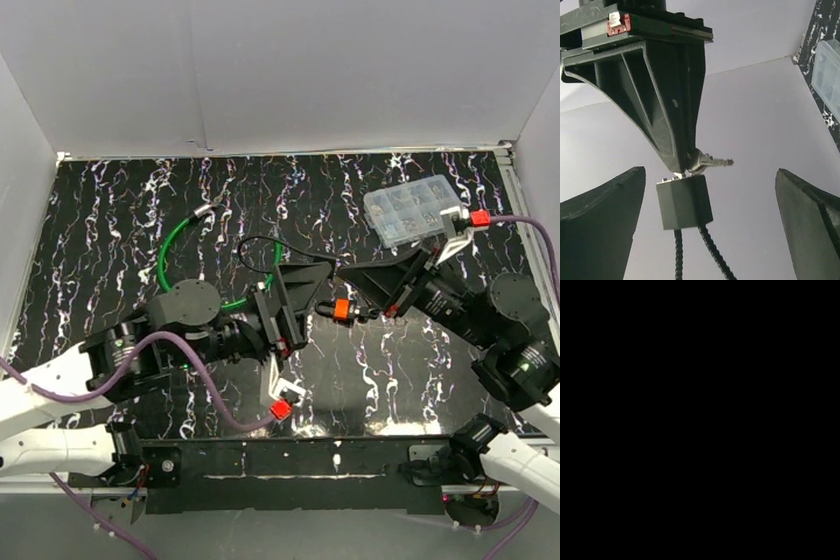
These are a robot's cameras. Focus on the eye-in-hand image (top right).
> width check, the lock at 683,201 vs 7 cm: is it wider
Write 1 for yes and 0 for no.
0
